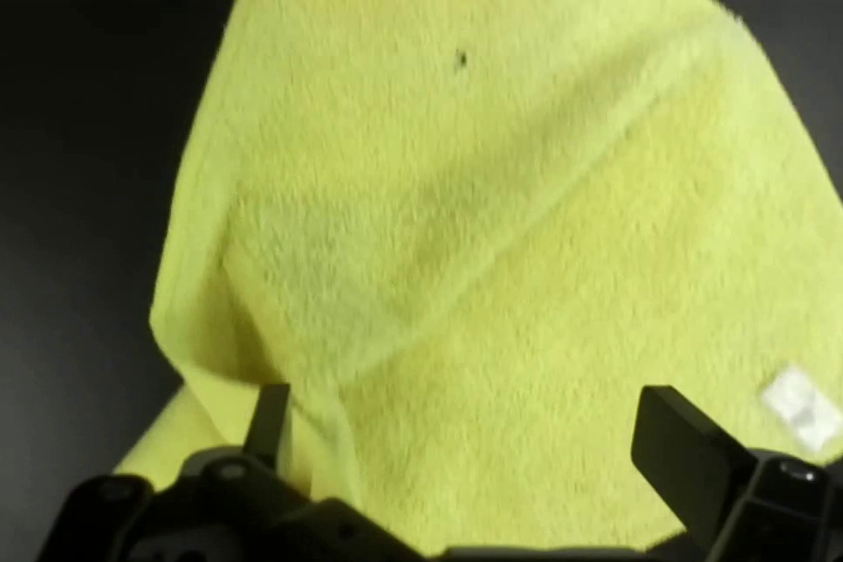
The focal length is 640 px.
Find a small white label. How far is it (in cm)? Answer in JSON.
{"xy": [805, 407], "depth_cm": 25.2}
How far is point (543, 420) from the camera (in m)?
0.25
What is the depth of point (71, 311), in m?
0.24
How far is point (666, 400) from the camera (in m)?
0.15
